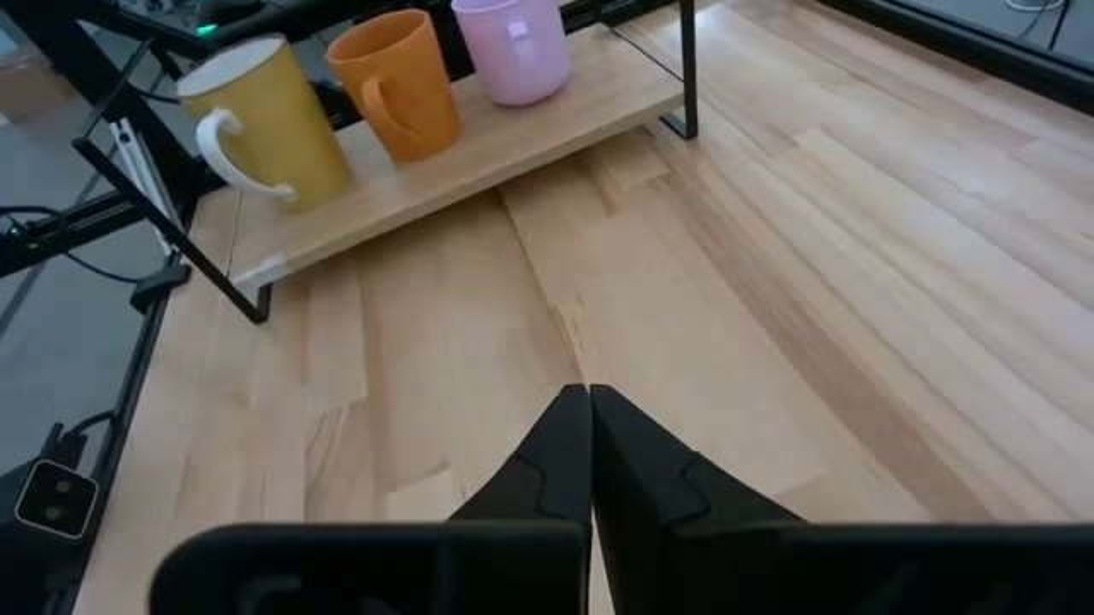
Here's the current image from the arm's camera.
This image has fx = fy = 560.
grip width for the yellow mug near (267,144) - 9.8 centimeters
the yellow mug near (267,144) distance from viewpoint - 42.7 centimeters
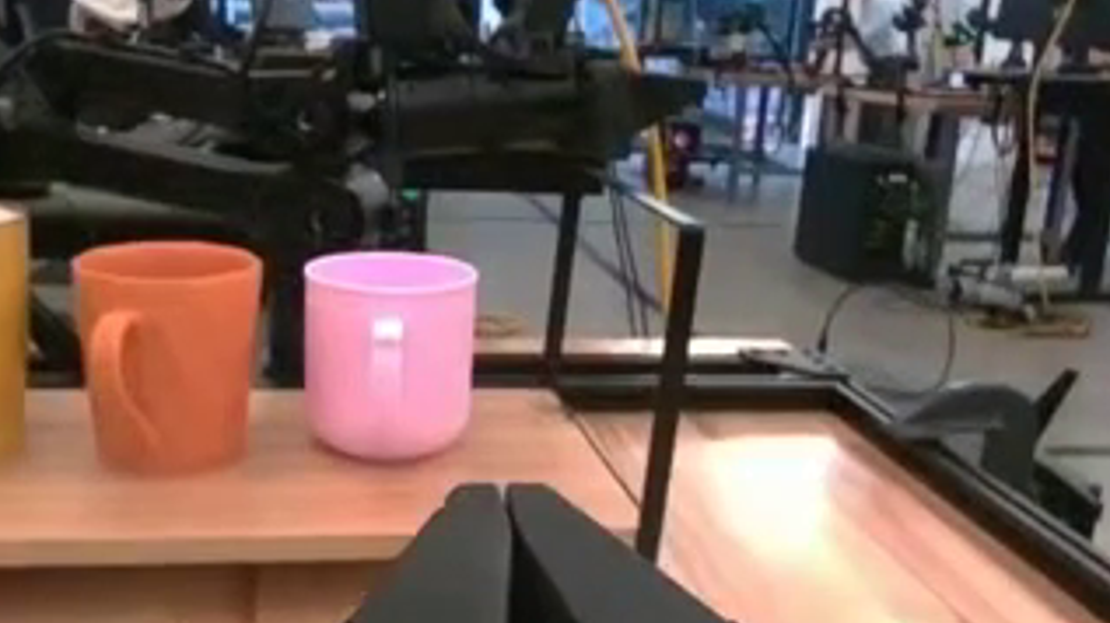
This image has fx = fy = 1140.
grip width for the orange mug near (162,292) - 8.0 centimeters
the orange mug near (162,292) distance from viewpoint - 50.0 centimeters
